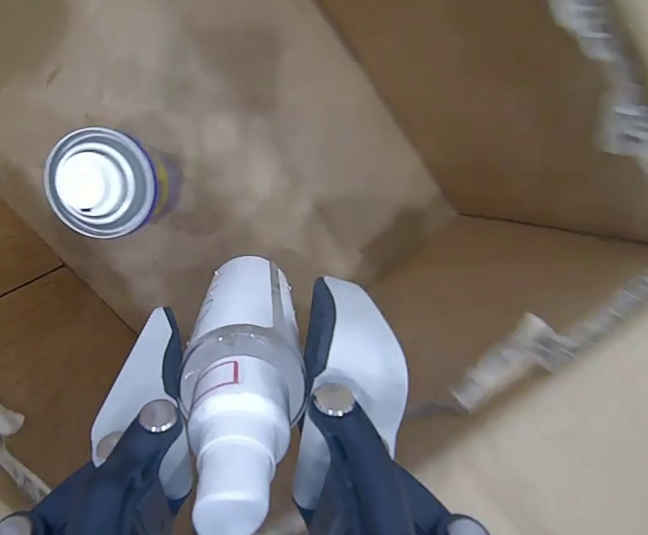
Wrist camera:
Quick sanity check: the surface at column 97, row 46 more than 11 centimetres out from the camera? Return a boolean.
true
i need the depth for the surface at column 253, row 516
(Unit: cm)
7 centimetres
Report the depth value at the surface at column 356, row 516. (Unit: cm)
7 centimetres
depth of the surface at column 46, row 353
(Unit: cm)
19 centimetres
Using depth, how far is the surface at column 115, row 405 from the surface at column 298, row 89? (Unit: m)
0.22 metres
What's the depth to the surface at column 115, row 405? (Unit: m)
0.09 metres
